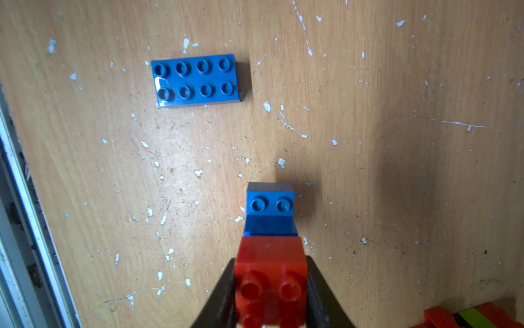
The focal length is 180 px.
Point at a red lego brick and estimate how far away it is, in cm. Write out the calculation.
Position in the image: (270, 262)
Edges: (235, 281), (306, 281)
Apparent size = 306 - 235 = 71 px
Physical size ≈ 2.9 cm
Depth = focal length * physical size / apparent size = 180 * 2.9 / 71 = 7.4 cm
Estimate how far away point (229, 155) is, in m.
0.170
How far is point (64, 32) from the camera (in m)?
0.149
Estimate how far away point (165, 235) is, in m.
0.184
